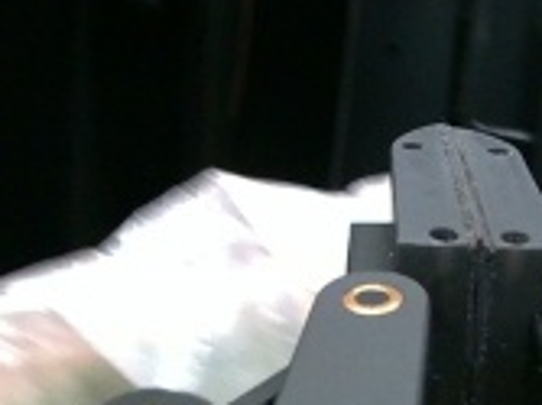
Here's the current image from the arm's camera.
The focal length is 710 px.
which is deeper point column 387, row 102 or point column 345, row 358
Point column 387, row 102
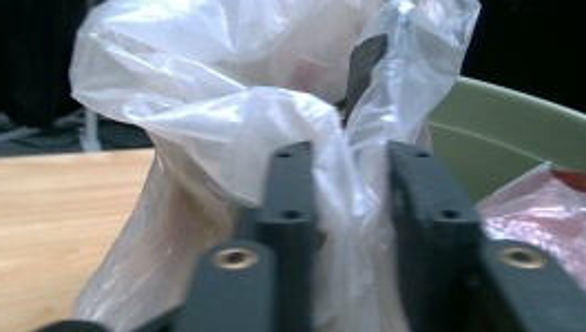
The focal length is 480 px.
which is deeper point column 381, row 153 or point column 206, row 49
Point column 206, row 49
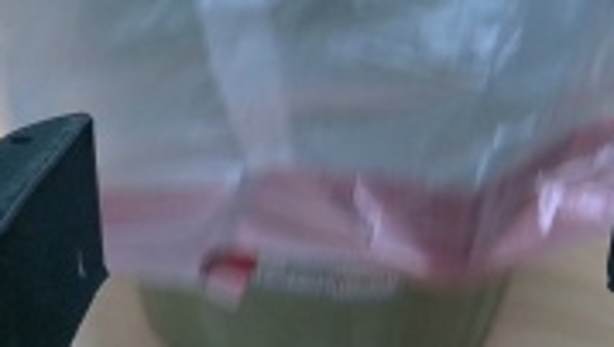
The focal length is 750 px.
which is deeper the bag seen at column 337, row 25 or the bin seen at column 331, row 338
The bin
